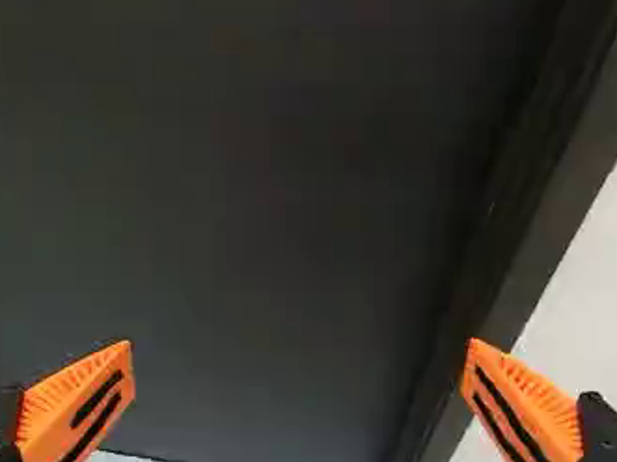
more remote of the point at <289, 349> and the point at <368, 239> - the point at <289, 349>
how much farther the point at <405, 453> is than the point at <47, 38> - 281 millimeters
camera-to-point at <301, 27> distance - 368 millimeters
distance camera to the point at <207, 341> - 646 millimeters
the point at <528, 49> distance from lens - 360 millimeters
